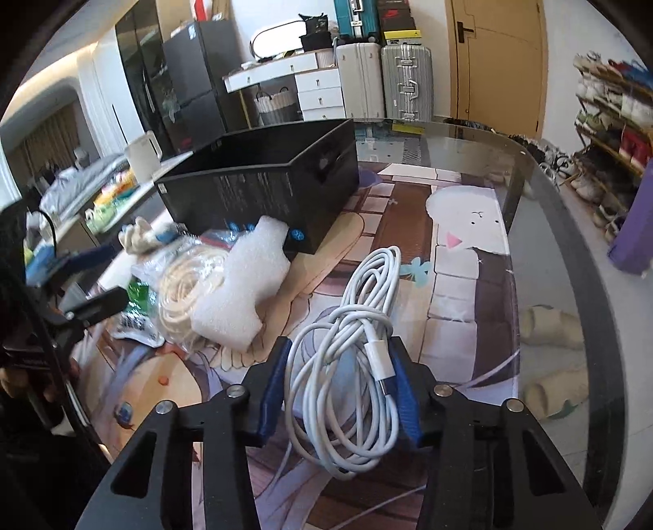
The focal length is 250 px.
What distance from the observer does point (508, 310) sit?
0.13 meters

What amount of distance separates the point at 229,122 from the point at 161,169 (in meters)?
1.30

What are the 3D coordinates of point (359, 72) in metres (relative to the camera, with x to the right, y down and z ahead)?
(0.144, -1.454, 1.273)

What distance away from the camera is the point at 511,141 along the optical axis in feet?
1.20

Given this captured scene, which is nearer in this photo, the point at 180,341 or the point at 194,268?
the point at 180,341

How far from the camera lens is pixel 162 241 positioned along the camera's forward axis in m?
0.21

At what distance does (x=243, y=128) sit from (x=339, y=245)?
95.20 inches

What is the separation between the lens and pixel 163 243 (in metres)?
0.21

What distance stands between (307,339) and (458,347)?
8.5 centimetres

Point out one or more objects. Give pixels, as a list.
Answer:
- white charging cable (354, 350)

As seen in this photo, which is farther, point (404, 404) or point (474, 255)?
point (474, 255)

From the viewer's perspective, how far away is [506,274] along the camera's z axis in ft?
0.50

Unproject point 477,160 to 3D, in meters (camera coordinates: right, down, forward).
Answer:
(0.214, -0.189, 0.310)

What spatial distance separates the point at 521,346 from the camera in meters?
0.12

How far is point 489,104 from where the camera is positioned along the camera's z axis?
4.847 feet

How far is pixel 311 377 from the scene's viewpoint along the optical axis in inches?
3.83

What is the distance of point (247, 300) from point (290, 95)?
86.06 inches
